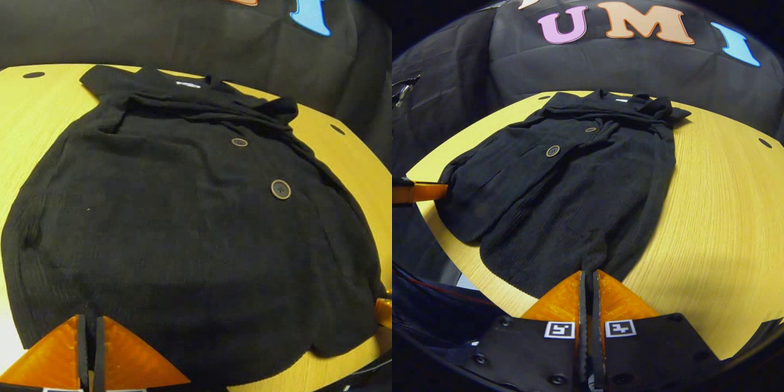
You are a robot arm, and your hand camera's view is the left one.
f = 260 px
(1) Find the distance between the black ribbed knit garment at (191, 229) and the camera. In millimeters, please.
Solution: 183 millimeters.
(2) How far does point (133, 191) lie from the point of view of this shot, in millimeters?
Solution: 196 millimeters.
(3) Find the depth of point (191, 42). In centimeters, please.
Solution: 60.2 centimeters.
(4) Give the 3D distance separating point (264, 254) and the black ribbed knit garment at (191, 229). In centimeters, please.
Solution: 6.2 centimeters.
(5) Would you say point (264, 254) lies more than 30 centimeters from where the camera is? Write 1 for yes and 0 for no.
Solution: 0
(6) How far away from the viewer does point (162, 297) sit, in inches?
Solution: 5.4 inches.
